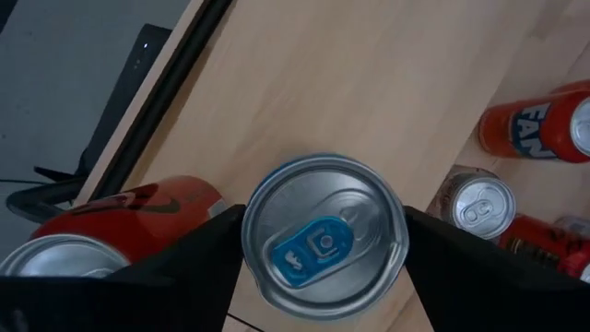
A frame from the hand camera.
[request] Depth-wise, the spot at pixel (402, 165) or the red can near (121, 217): which comes first?
[reply] The red can near (121, 217)
[request] The spot at pixel (172, 15): more than 2000 mm from the lens or not? Answer yes or no.
[reply] No
[request] Estimate depth: the spot at pixel (135, 275). No need to be exact.
[reply] About 57 mm
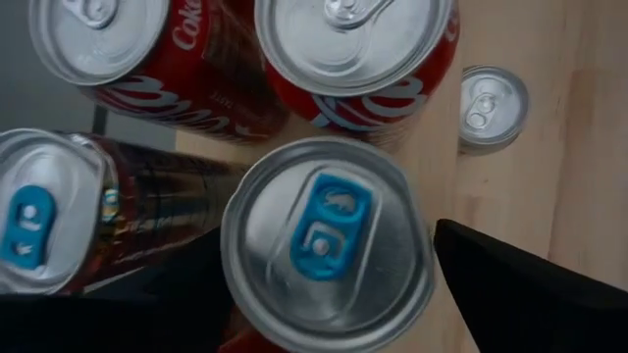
[request] Depth-wise, the spot at pixel (118, 182) or the spot at pixel (565, 180): which comes first?
[reply] The spot at pixel (118, 182)
[request] The dark can near (59, 212): more than 50 mm from the lens or not? Answer yes or no.
[reply] Yes
[request] Estimate depth: the spot at pixel (140, 189). No need to be exact.
[reply] About 106 mm
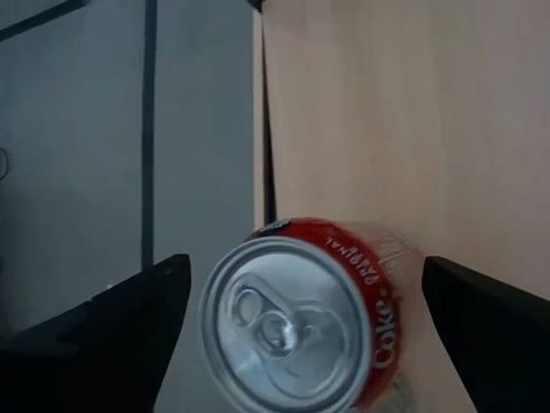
[request] Depth-wise, the red Coke can near (303, 316) or the spot at pixel (147, 60): which comes first?
[reply] The red Coke can near (303, 316)
[request] The spot at pixel (285, 47): more than 200 mm from the lens or not? Answer yes or no.
[reply] Yes
[request] Estimate depth: the spot at pixel (1, 204). No need to be exact.
[reply] About 2053 mm
